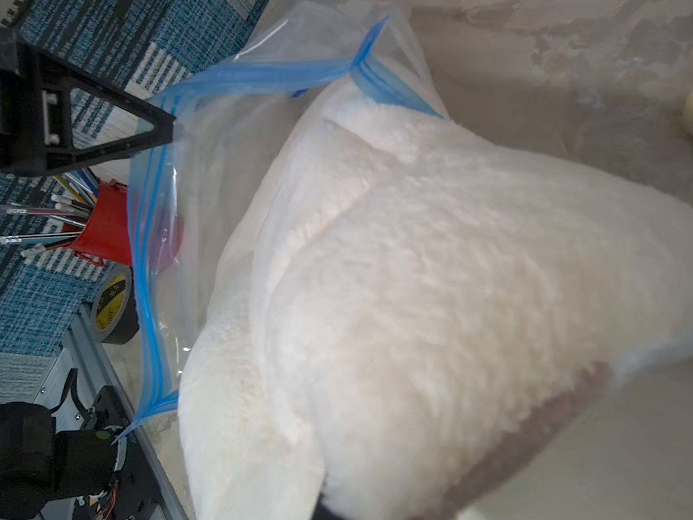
Camera distance of the point at (78, 24), in millimetres? A rough figure will do. Leave out the unit.

539

What is the range offset of the point at (234, 43) behind the point at (9, 253), in millimetres? A rough figure will do. Leave out the unit.

91

Distance, the point at (234, 43) to the point at (52, 73), in millimetres? A rough figure will do. Leave out the unit.

568

Determine whether the point at (52, 73) is positioned at a distance of less than 470 millimetres from the camera. Write 1 for yes and 0 for no.

1

Need depth of the point at (278, 6) from the camera. Use millimetres. A rough figure will do. Leave out the unit.

599

